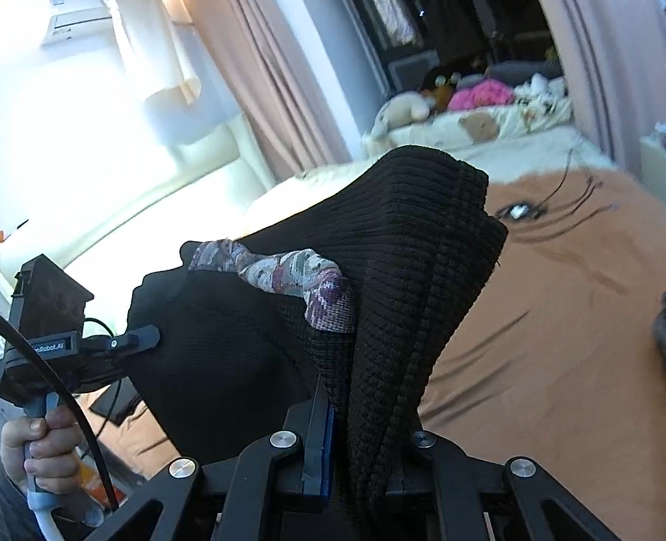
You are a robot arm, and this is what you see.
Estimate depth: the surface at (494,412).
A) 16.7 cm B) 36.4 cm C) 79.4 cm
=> B
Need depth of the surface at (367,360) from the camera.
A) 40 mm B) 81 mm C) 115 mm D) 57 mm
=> B
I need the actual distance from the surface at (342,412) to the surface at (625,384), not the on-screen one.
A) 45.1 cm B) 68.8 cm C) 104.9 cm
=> A
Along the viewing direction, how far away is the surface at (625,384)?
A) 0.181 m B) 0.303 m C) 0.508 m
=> B
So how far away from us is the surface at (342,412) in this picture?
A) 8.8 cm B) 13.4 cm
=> A
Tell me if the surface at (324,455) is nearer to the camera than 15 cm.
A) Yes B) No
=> A
